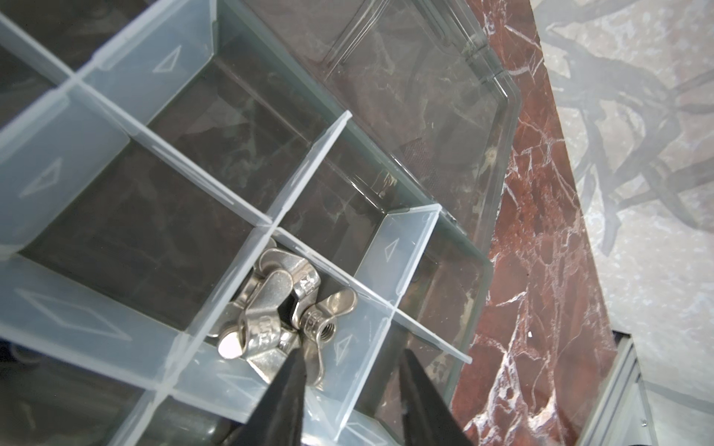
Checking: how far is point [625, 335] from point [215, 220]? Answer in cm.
Roughly 66cm.
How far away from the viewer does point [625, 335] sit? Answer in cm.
Roughly 44cm.
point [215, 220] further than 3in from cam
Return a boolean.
True
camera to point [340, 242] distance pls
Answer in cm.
Roughly 18cm.
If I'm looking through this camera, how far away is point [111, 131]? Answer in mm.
Roughly 106mm.
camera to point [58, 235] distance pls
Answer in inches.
Roughly 4in.
